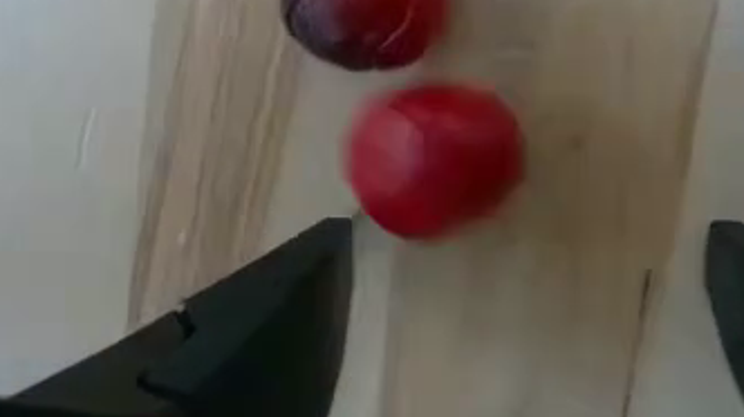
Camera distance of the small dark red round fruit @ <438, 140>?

The depth is 9.1 cm.

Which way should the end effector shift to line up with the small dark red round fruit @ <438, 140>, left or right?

Left, I think.

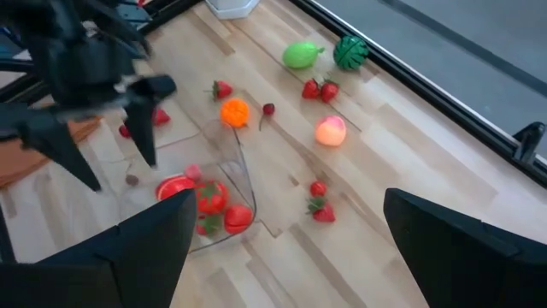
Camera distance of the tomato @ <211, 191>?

The depth is 42.1 cm.

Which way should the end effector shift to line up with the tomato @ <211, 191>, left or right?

Left, I think.

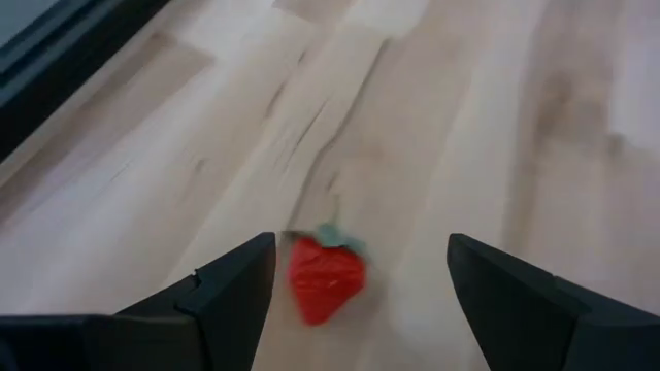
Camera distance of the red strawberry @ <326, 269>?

The depth is 12.8 cm.

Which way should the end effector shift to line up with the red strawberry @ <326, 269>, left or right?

Left, I think.

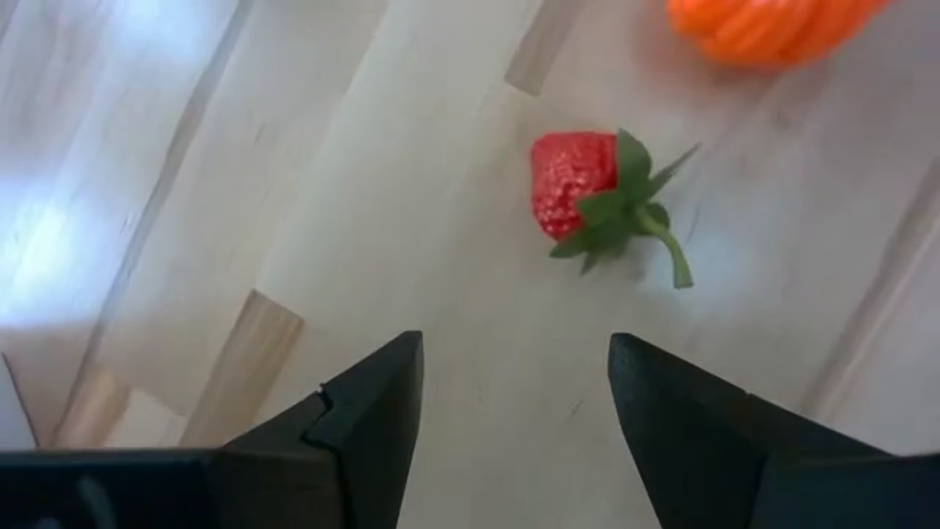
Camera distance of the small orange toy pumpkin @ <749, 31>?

The depth is 10.6 cm.

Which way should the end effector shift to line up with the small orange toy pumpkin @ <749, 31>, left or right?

Right, I think.

